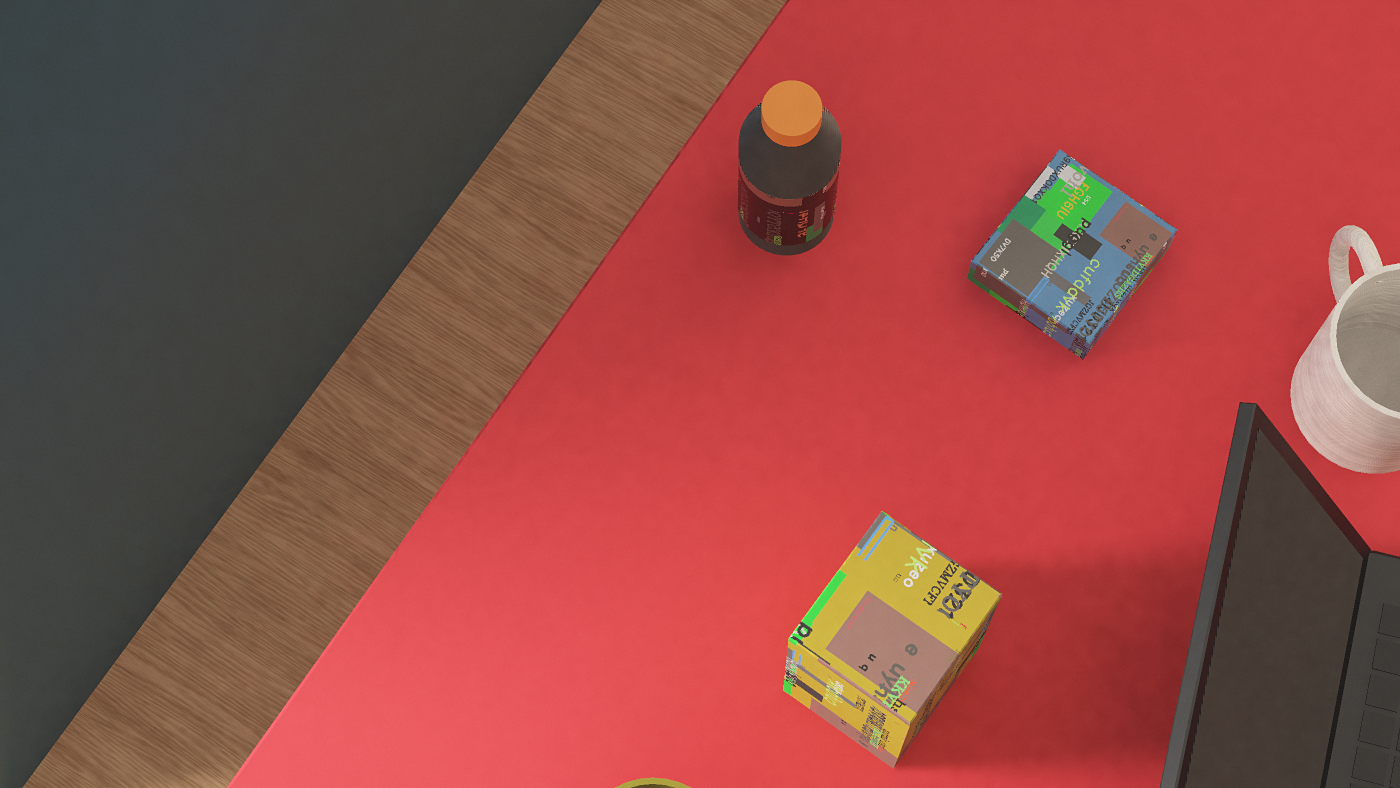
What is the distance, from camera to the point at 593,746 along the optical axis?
1254 mm

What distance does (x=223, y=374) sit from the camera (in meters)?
1.923

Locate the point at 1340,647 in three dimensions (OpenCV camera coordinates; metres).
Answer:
(0.320, 0.127, 1.237)

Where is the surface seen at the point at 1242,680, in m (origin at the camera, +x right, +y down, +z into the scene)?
(0.246, 0.130, 1.122)

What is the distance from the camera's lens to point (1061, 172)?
4.331ft

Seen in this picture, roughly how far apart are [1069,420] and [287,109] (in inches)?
27.38

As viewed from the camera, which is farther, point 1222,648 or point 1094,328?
point 1094,328

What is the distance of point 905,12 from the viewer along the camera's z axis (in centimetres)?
138.1

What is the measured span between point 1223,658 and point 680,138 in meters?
1.185

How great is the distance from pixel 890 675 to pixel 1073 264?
280 millimetres

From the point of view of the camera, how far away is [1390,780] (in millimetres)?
1232

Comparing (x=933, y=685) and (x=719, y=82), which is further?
(x=719, y=82)

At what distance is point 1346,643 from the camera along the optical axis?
49.00 inches

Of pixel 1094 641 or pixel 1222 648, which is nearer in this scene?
pixel 1222 648

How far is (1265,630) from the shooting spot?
1.144 metres

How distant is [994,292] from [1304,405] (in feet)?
0.563

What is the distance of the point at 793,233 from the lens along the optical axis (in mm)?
1306

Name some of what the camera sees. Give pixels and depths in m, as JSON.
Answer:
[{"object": "box", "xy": [888, 638], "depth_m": 1.145}, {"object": "mug", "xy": [1364, 358], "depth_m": 1.310}]
